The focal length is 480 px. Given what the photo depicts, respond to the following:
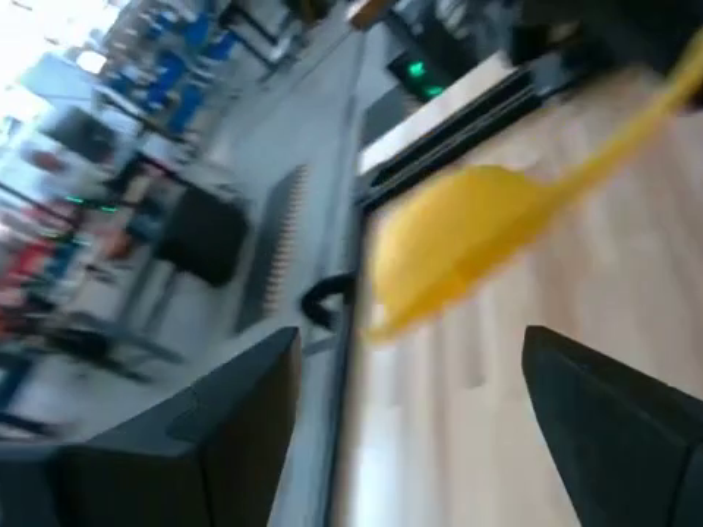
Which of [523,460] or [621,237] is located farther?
[621,237]

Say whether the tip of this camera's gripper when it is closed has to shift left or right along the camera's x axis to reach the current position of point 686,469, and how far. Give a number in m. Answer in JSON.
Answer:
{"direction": "right", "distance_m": 0.027}

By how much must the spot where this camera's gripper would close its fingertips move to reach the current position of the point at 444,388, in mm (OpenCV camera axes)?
(75, 102, 349)

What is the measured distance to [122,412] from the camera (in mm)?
3640

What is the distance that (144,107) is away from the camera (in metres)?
4.731

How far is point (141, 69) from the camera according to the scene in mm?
4841

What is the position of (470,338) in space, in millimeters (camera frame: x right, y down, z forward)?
(119, 75, 465)

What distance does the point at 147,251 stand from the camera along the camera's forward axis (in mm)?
3761

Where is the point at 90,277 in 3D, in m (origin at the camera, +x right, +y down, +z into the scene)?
(-1.942, 0.104, 3.609)

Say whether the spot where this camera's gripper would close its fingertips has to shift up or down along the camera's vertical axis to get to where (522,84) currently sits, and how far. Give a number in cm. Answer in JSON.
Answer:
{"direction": "up", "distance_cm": 25.1}

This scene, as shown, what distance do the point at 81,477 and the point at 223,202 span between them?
408.2cm

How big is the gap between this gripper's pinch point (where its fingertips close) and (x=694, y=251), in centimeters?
34.2

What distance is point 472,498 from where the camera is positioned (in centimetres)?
37.5

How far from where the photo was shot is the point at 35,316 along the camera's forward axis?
3528mm

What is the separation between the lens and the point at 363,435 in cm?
50.4

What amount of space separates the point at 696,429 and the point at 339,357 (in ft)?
1.760

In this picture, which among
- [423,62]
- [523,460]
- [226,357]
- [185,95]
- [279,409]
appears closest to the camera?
[279,409]

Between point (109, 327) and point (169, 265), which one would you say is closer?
point (109, 327)

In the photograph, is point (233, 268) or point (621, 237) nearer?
point (621, 237)

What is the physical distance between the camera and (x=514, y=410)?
389 millimetres

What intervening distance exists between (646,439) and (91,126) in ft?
15.864

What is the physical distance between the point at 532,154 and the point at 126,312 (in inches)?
143.97

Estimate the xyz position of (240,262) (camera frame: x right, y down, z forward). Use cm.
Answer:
(-85.0, -0.5, 371.7)

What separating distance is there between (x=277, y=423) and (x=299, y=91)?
17.736 ft

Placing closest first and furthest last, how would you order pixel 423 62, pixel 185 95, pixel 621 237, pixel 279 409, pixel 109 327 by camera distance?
pixel 279 409, pixel 621 237, pixel 423 62, pixel 109 327, pixel 185 95

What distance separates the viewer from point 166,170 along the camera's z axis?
4208 mm

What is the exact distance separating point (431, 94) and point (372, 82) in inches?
66.11
